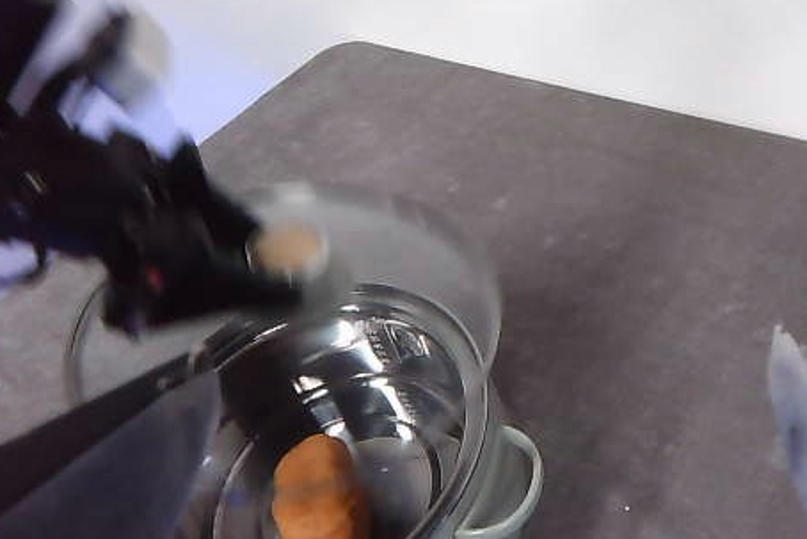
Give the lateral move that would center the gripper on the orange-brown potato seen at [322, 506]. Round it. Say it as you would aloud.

Left: ten centimetres.

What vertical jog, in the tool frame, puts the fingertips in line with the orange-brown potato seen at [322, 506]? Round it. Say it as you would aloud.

Down: twenty-four centimetres.

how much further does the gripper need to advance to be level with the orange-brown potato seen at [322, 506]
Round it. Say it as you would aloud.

Twenty-five centimetres.

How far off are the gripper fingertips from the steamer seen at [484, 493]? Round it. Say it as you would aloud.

Thirty centimetres.

